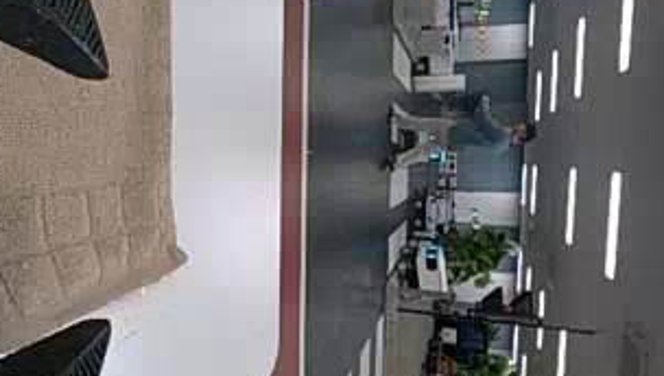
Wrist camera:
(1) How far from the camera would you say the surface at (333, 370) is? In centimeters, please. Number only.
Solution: 404.9
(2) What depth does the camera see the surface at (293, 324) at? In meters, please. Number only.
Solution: 3.088
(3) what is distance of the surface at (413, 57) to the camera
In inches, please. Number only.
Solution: 333.5
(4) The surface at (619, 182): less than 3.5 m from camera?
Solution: Nope.
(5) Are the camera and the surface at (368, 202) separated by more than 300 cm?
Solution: Yep.
